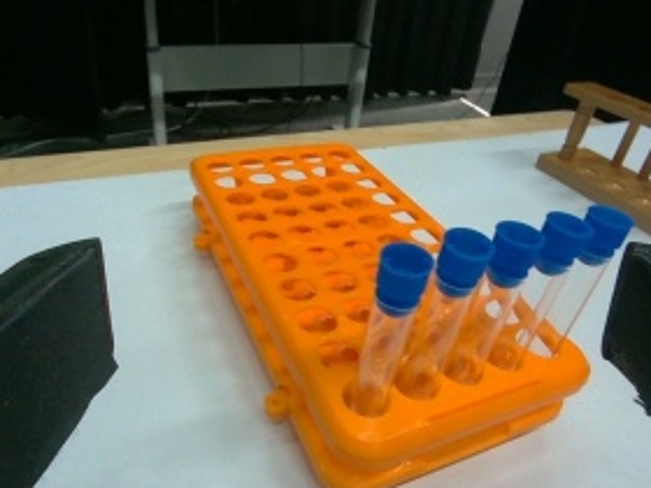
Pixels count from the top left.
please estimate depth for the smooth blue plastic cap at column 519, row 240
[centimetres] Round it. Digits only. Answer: 17
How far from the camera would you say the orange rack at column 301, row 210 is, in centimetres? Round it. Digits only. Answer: 30
